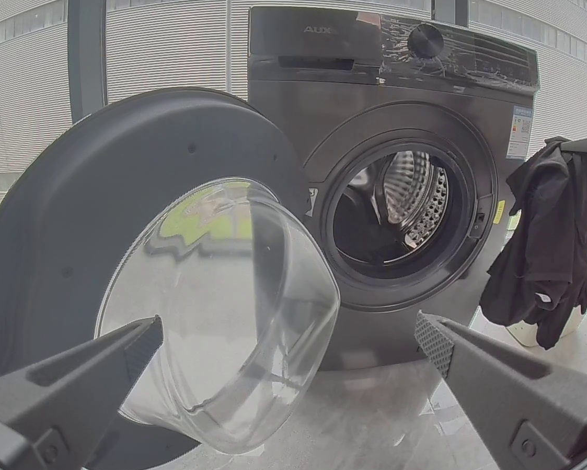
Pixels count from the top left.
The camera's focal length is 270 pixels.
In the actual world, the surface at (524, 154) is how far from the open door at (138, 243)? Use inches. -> About 27.4 in apart.
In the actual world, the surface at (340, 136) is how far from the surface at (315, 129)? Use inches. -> About 1.8 in apart.
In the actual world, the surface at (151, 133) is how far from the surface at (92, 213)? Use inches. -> About 2.7 in apart.
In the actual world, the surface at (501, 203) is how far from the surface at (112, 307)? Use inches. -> About 27.2 in apart.
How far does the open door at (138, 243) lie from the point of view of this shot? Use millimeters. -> About 187 mm from the camera.
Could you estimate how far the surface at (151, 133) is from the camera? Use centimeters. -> Around 16.7 cm.
